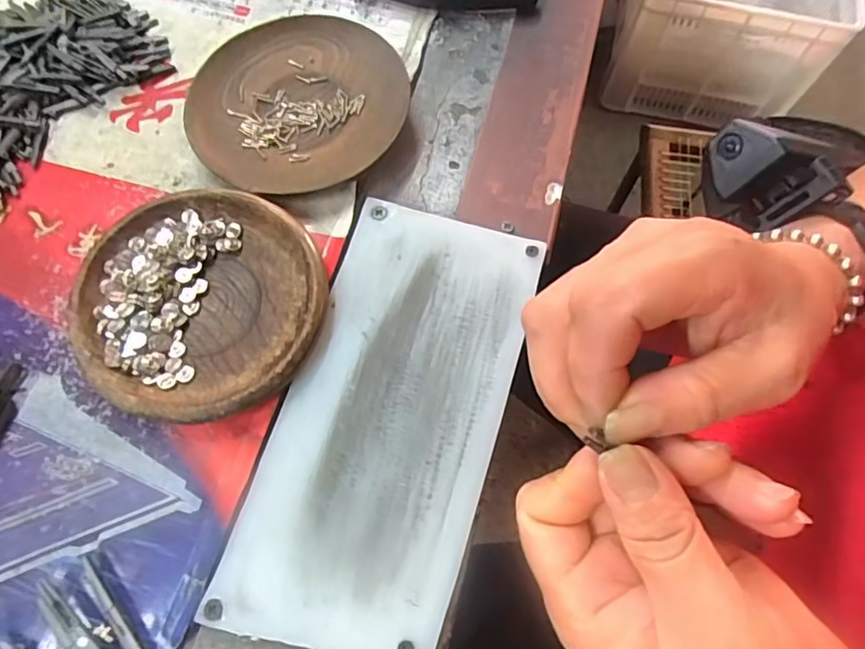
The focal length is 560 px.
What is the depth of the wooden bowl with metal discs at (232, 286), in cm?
26.3
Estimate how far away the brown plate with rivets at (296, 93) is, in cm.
30.6
